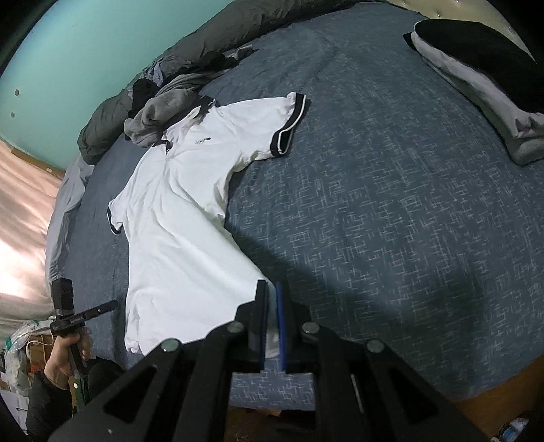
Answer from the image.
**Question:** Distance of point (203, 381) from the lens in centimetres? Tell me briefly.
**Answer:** 5.7 centimetres from the camera.

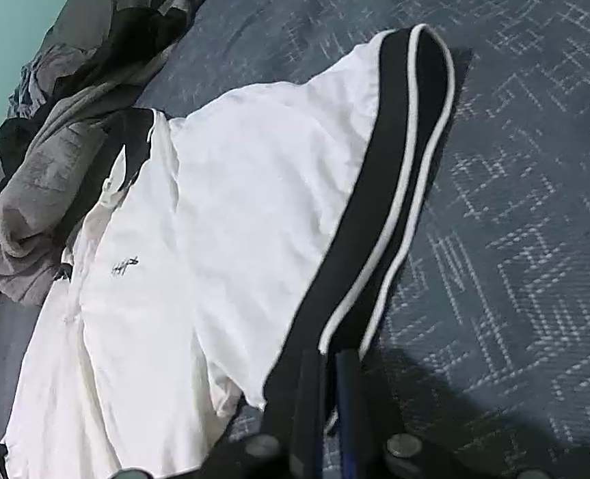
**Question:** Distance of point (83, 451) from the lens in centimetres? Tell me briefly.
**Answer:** 27.8 centimetres from the camera.

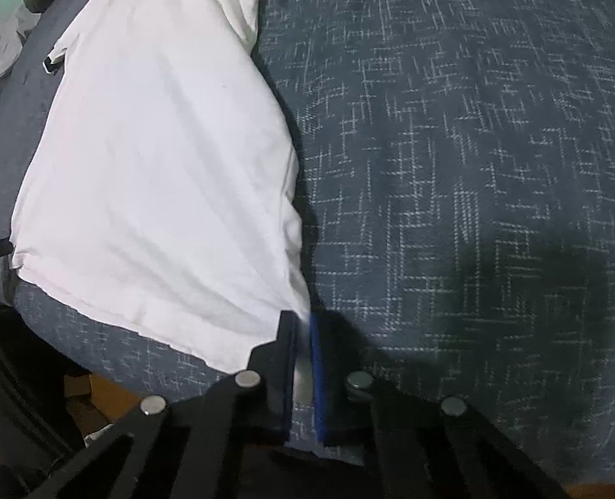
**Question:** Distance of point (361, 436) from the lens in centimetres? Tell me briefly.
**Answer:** 7.6 centimetres from the camera.

